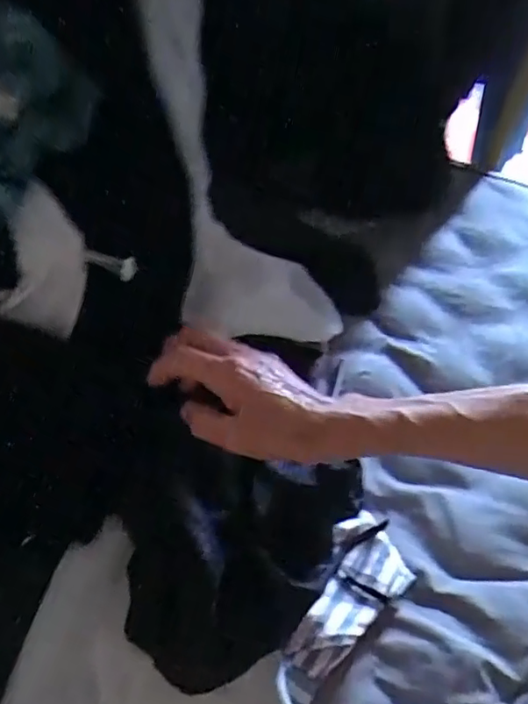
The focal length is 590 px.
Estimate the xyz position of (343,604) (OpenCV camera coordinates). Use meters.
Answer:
(0.072, 0.230, 0.529)

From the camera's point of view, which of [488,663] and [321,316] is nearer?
[488,663]

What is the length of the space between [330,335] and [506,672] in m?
0.386

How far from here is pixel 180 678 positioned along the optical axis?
444mm

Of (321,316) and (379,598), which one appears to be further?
(321,316)

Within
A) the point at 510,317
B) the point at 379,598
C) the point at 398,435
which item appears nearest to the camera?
the point at 398,435

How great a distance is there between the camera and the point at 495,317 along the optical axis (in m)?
0.818

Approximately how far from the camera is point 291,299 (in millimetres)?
715

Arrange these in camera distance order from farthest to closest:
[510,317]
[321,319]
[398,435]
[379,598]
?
[510,317] > [321,319] > [379,598] > [398,435]

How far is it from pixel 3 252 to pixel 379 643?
19.97 inches

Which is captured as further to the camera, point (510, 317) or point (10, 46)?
point (510, 317)

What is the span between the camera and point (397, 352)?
78.0cm

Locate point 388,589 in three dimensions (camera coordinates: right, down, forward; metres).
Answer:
(0.118, 0.224, 0.550)

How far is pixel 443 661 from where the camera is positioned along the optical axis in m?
0.534

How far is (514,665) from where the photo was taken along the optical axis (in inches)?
21.32

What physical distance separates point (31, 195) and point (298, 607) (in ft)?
1.449

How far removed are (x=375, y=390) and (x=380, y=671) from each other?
314 mm

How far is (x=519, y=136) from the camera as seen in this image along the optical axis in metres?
1.229

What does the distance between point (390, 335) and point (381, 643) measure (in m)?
0.395

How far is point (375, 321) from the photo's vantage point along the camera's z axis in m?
0.813

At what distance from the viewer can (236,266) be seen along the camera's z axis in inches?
27.10

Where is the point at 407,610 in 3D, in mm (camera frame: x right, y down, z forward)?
(139, 252, 568)

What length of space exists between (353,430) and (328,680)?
0.266 m
